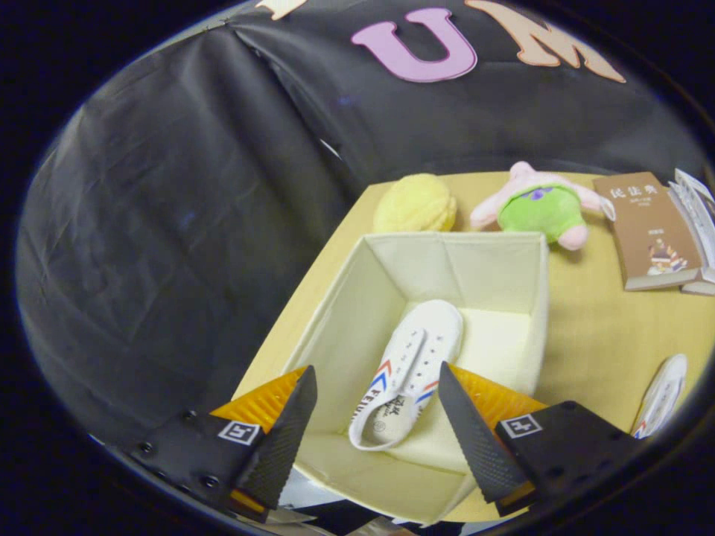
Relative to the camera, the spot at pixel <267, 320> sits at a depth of 72 cm.
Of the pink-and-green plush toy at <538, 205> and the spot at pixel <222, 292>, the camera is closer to the pink-and-green plush toy at <538, 205>.
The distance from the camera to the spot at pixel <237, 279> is 65 cm.
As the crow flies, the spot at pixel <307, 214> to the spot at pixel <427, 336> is 66 cm.
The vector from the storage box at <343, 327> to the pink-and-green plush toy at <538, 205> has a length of 31 cm.
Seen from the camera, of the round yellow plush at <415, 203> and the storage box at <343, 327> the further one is the round yellow plush.
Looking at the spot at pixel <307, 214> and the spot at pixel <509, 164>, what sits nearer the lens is the spot at pixel <509, 164>.
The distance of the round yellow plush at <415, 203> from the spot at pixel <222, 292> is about 56 cm.
